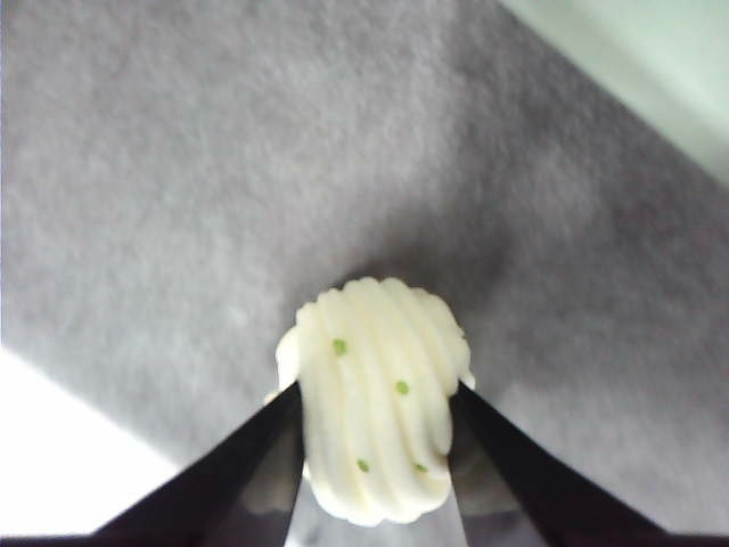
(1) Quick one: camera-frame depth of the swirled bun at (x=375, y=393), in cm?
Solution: 10.5
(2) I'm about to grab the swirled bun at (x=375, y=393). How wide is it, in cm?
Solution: 3.9
